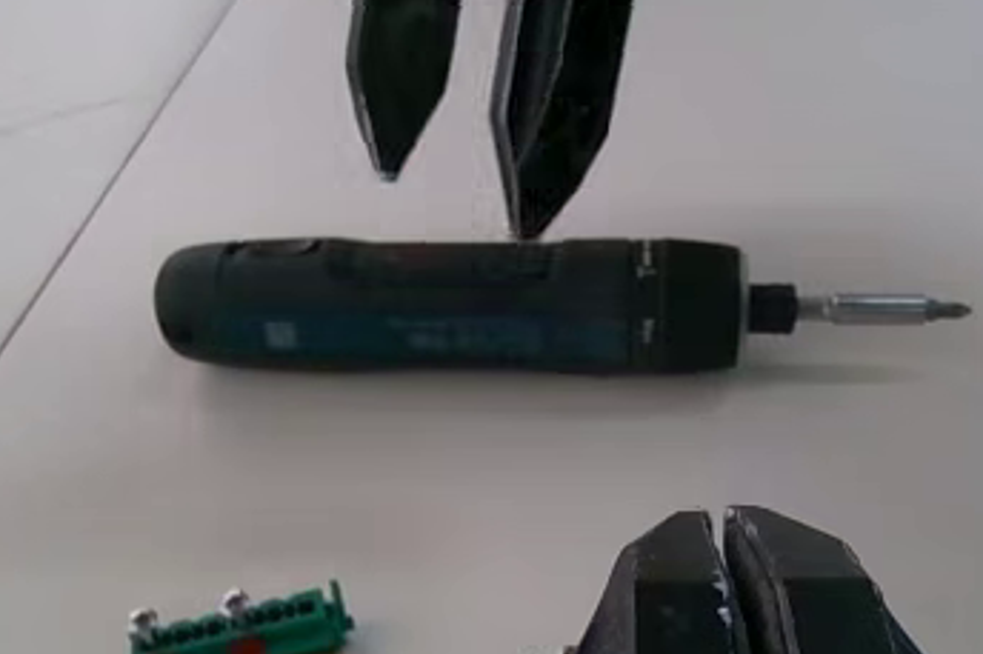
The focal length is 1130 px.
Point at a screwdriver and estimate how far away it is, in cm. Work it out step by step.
Position in the image: (464, 304)
Edges: (158, 307), (967, 307)
Span in pixels = 967 - 158 = 809 px
Physical span ≈ 24.3 cm
Distance from the camera = focal length × physical span / span in pixels = 1130 × 24.3 / 809 = 33.9 cm
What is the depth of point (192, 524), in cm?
29.9
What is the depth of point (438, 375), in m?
0.337
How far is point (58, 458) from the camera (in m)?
0.323
